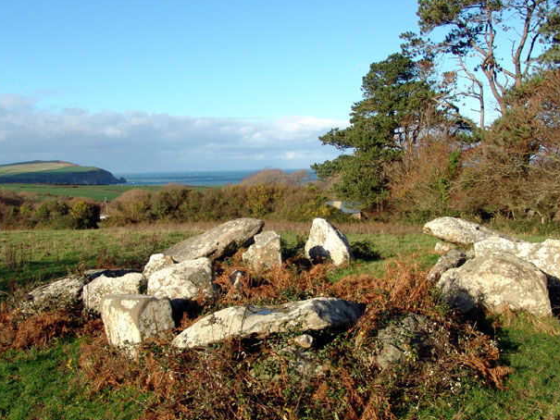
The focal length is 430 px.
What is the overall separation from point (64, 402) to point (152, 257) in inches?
183

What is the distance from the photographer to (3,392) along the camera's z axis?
532 centimetres

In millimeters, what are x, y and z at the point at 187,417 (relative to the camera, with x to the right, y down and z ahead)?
(-951, 2135, 4353)

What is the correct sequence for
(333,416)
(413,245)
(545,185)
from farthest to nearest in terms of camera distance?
(545,185)
(413,245)
(333,416)

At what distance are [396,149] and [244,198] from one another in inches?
486

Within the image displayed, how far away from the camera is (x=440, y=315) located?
19.5 feet

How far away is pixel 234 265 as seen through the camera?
10266 millimetres

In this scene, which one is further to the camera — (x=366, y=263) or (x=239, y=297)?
(x=366, y=263)

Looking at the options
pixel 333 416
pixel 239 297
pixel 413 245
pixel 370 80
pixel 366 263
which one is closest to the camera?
pixel 333 416

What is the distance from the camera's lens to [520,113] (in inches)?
832

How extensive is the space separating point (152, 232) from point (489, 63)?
2353 centimetres

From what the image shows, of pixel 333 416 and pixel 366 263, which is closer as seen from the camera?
pixel 333 416

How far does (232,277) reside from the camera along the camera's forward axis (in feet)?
28.0

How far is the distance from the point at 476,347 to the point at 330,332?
1.91m

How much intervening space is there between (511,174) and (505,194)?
1151mm

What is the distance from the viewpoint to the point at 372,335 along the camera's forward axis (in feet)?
17.2

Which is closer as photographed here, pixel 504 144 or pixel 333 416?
pixel 333 416

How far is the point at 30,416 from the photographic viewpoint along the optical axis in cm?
472

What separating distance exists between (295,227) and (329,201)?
14.3 meters

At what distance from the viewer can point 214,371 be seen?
15.3 feet

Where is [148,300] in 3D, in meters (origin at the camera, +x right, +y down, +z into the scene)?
(-1.84, 1.27, 5.95)

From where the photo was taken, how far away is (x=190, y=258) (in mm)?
11005

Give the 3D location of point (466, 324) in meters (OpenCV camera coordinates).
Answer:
(2.66, 1.63, 6.05)
